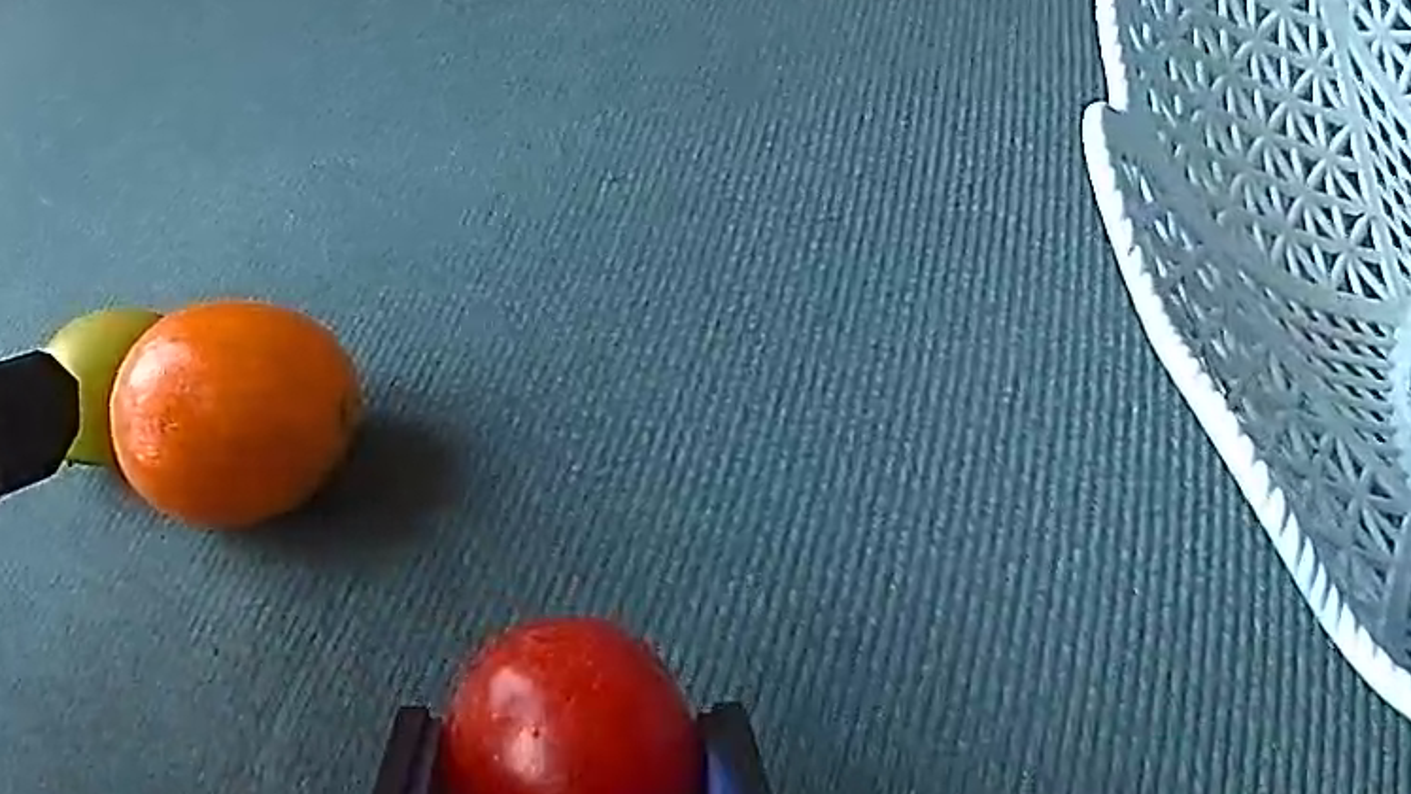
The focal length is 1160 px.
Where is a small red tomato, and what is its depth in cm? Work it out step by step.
Position in the image: (575, 762)
Opposite edges: (444, 755), (699, 755)
Size in the image = 699 − 444 = 255 px
Actual size ≈ 2.5 cm
Distance from the camera = focal length × actual size / size in the image = 1160 × 2.5 / 255 = 11.4 cm
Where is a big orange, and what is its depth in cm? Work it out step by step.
Position in the image: (227, 403)
Opposite edges: (178, 518), (282, 309)
Size in the image = √((282 − 178)² + (518 − 309)²) = 233 px
Actual size ≈ 3.7 cm
Distance from the camera = focal length × actual size / size in the image = 1160 × 3.7 / 233 = 18.4 cm
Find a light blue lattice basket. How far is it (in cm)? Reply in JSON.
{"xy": [1319, 318], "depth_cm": 15.0}
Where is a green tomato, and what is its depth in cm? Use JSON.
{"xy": [102, 327], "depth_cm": 19.7}
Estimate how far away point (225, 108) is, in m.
0.28
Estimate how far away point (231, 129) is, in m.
0.27
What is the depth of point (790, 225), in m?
0.21
